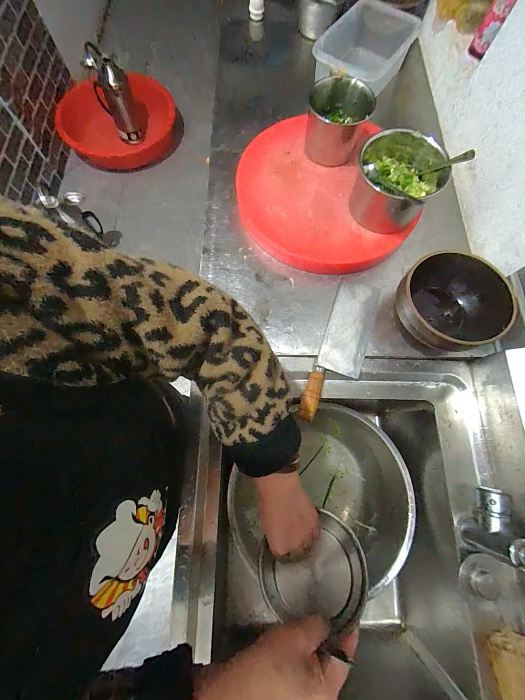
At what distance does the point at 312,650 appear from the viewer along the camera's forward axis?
11.10 inches

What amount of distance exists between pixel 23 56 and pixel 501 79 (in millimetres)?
2112

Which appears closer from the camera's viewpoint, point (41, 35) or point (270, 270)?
point (270, 270)

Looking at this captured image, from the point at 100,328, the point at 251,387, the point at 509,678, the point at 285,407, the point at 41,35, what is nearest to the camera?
the point at 100,328

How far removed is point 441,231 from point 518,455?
477 millimetres

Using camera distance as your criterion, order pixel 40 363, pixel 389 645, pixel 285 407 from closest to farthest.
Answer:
1. pixel 40 363
2. pixel 285 407
3. pixel 389 645

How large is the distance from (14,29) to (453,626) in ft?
9.233

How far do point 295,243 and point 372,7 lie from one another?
0.700 m

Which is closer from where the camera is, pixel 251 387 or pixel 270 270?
pixel 251 387

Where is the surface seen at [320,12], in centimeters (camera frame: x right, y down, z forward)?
(15.1, -88.0, 71.0)

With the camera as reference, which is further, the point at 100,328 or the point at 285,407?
the point at 285,407

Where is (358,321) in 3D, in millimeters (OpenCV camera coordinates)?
(195, -57, 552)

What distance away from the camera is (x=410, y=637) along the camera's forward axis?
23.07 inches

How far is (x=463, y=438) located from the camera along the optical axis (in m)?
0.497

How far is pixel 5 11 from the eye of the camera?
1298mm

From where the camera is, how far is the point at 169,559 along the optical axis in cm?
51.0

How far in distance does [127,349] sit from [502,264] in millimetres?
657

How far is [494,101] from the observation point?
541 millimetres

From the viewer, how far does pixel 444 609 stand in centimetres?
61.9

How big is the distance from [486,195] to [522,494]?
1.849 feet

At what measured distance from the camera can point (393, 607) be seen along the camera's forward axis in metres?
0.644

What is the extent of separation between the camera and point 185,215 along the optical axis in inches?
64.31

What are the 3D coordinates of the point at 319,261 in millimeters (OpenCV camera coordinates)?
(115, -177, 546)
